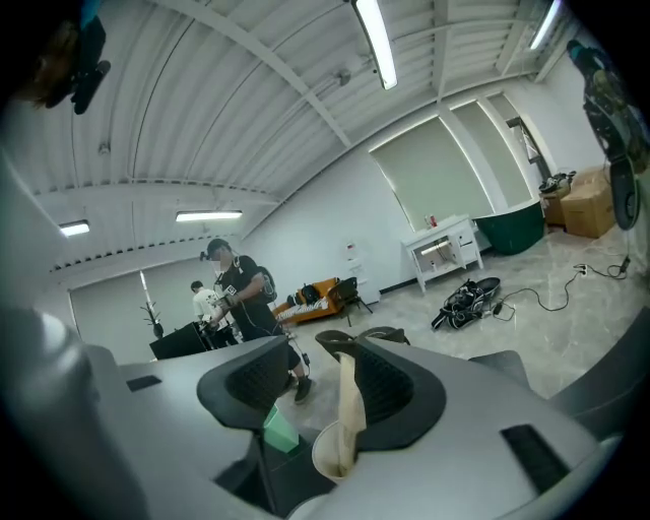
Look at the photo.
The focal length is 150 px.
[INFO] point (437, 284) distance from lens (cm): 200.6
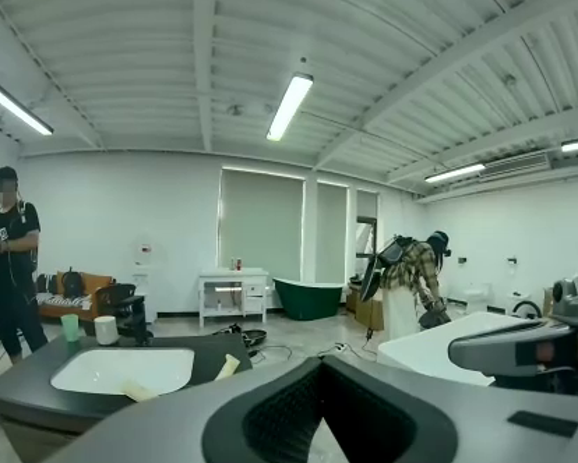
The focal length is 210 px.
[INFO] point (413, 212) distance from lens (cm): 487.5
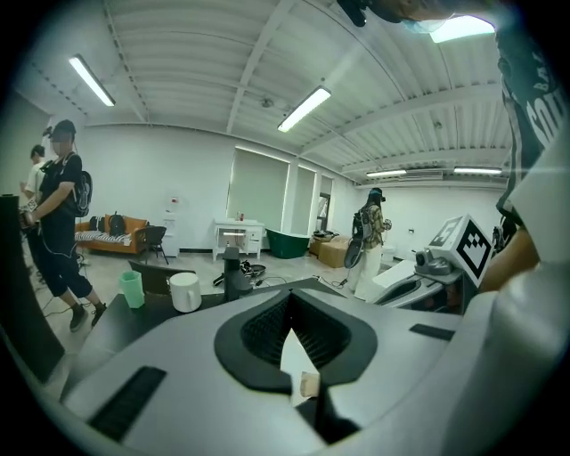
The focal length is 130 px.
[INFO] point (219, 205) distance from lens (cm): 286.9
